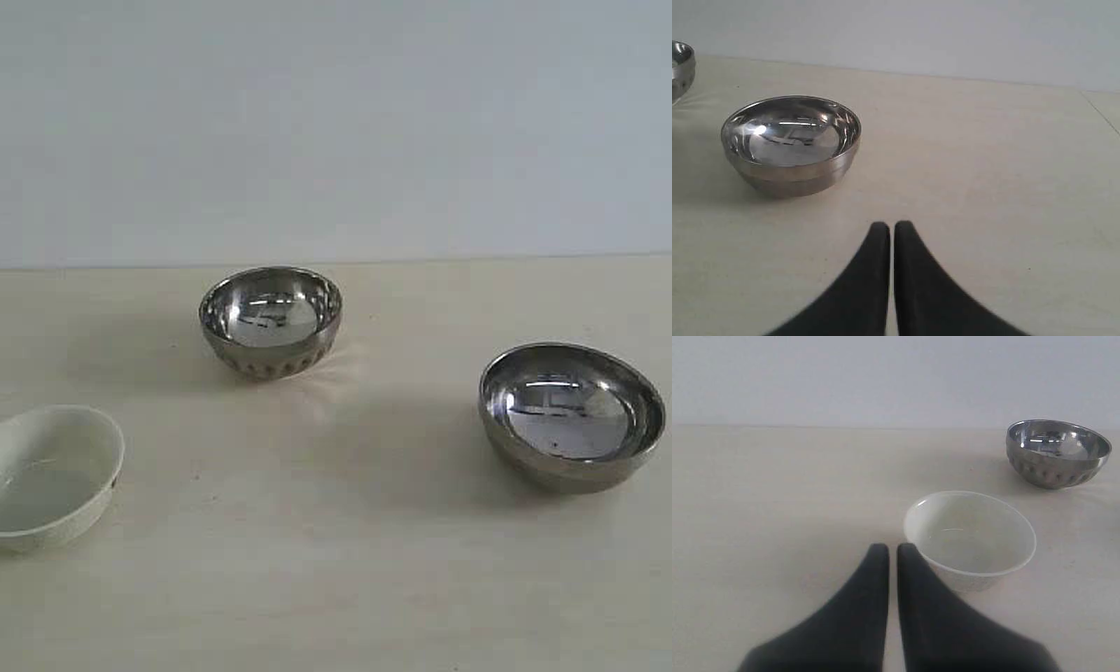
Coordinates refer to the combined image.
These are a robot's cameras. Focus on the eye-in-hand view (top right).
In this picture, how far from the camera is the wider smooth steel bowl at x=791, y=143?
Options: 28.2cm | 18.7cm | 42.7cm | 12.4cm
Answer:
42.7cm
How much distance separates the camera from the spot at x=790, y=232?
Options: 53.6cm | 32.6cm
Answer:
32.6cm
From the camera, how far is the spot at x=894, y=109?
Options: 29.8cm | 54.9cm | 16.2cm
Answer:
54.9cm
What distance separates the spot at x=904, y=42 from the camera?
Options: 89.2cm | 125.4cm | 176.4cm | 63.4cm
Answer:
63.4cm
How far is it from the wider smooth steel bowl at x=791, y=143 over to the spot at x=959, y=266?
Options: 15.0cm | 24.6cm
Answer:
24.6cm
Estimate depth: the spot at x=959, y=266.
Options: 77.0cm | 48.9cm | 31.0cm
Answer:
31.0cm
